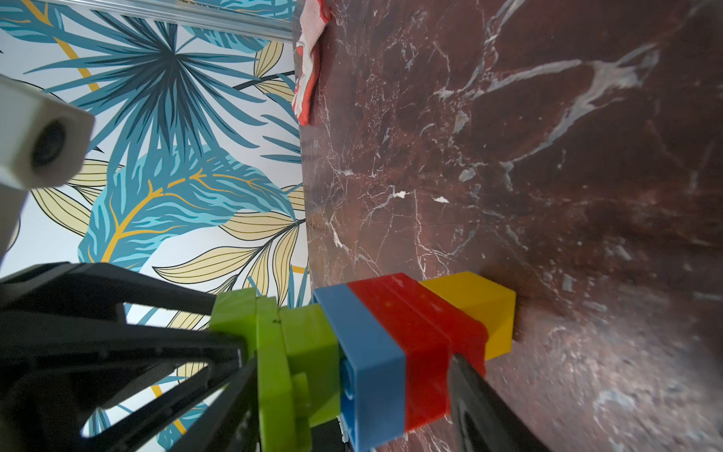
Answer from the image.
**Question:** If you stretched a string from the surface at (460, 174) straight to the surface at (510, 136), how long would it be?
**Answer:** 3.8 centimetres

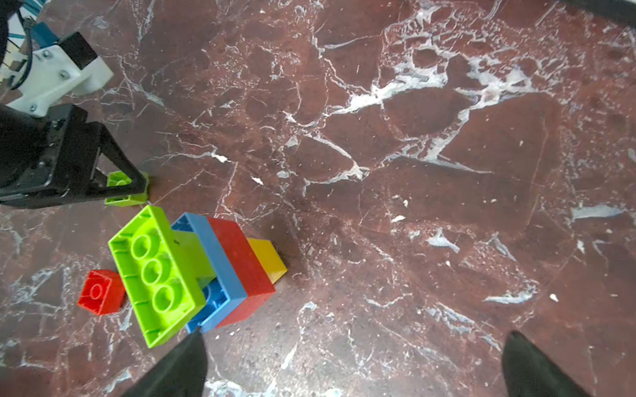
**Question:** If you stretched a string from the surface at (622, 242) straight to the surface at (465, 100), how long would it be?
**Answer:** 15.3 centimetres

